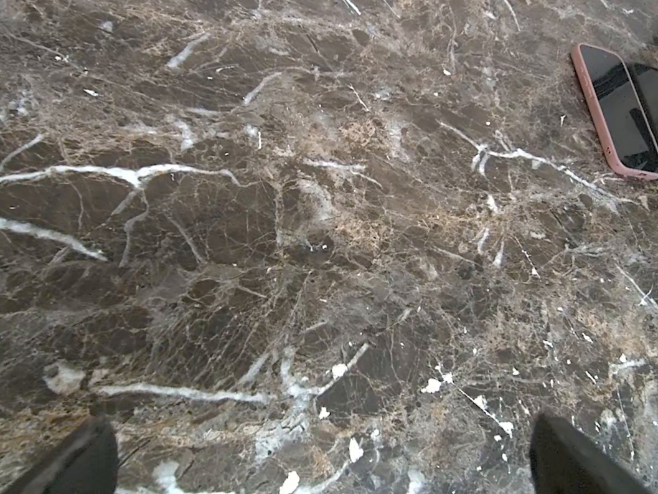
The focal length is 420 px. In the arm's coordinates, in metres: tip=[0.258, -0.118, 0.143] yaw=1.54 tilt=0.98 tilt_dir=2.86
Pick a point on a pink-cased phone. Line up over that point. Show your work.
Pink-cased phone: at (619, 167)
Spot straight below the gripper: (224, 442)
Gap right in the image: about 0.361 m
Gap up in the image: about 0.216 m
Image right, in the arm's axes = (cos(yaw), sin(yaw)) = (cos(1.54), sin(1.54)) = (0.031, 1.000)
Image up, in the arm's axes = (-sin(yaw), cos(yaw)) = (-1.000, 0.031)
Move = gap right * image right + gap up * image up = 0.361 * (0.031, 1.000) + 0.216 * (-1.000, 0.031) = (-0.205, 0.368) m
New position = tip + move = (0.258, -0.118) + (-0.205, 0.368) = (0.053, 0.250) m
Distance to move = sqrt((-0.205)^2 + 0.368^2) = 0.421 m
Already lined up (within 0.02 m)? 0.421 >= 0.02, so no
